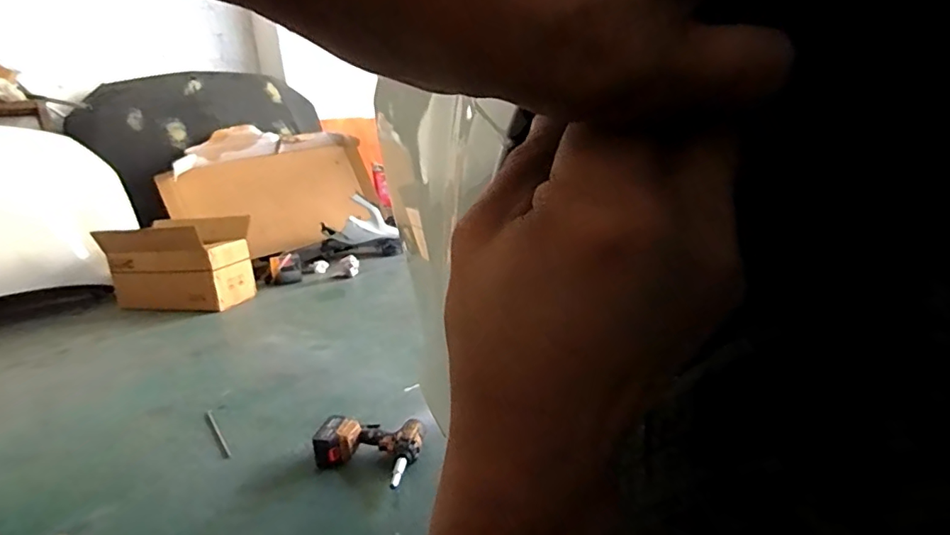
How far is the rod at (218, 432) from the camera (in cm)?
129.9
